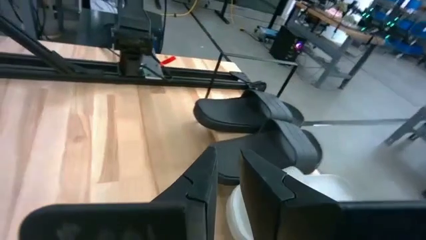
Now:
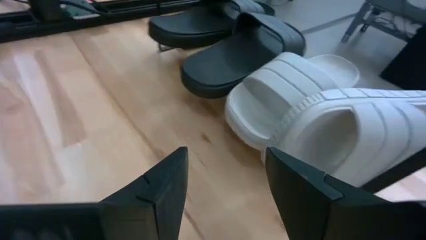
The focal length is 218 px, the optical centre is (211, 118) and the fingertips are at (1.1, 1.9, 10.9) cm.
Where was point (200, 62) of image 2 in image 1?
[223, 150]
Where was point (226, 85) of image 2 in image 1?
[236, 178]
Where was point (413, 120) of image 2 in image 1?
out of view
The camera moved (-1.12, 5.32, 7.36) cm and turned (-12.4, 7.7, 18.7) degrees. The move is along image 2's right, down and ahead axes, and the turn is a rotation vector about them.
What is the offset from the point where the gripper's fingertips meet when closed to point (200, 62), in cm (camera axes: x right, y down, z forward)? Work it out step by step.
In image 1: (223, 150)
Lens distortion: small
With the camera's turn undone = (223, 150) rotated by (12.4, -7.7, -18.7) degrees = (196, 103)
Parallax in y = 103 - 62 = 41 px
Pixels from centre = 103 - 118 = -15 px
Depth = (focal length · move down - pixels from centre · move ahead) / parallax = (218 · 5.32 - (-15) · 7.36) / 41 = (1159.76 - (-110.4)) / 41 = 1270.16 / 41 = 31.0 cm
Right of the camera = (x - centre x) · depth / focal length = (200 - 211) · 31.0 / 218 = -1.6 cm
Down from the camera = (y - centre y) · depth / focal length = (62 - 118) · 31.0 / 218 = -8.0 cm
From the fingertips = (right, down, depth) - fingertips = (-1.6, -8.0, 31.0) - (1.1, 1.9, 10.9) = (-2.7, -9.9, 20.1) cm
If I closed now, would that point be between the fingertips? no
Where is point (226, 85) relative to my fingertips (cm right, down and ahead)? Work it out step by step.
In image 1: (236, 178)
Lens distortion: small
With the camera's turn undone = (236, 178) rotated by (12.4, -7.7, -18.7) degrees = (216, 124)
Parallax in y = 124 - 85 = 39 px
Pixels from centre = 124 - 118 = 6 px
Depth = (focal length · move down - pixels from centre · move ahead) / parallax = (218 · 5.32 - 6 · 7.36) / 39 = (1159.76 - 44.16) / 39 = 1115.6 / 39 = 28.6 cm
Right of the camera = (x - centre x) · depth / focal length = (226 - 211) · 28.6 / 218 = 2.0 cm
Down from the camera = (y - centre y) · depth / focal length = (85 - 118) · 28.6 / 218 = -4.3 cm
From the fingertips = (right, down, depth) - fingertips = (2.0, -4.3, 28.6) - (1.1, 1.9, 10.9) = (0.9, -6.2, 17.7) cm
If I closed now, would that point be between the fingertips? no
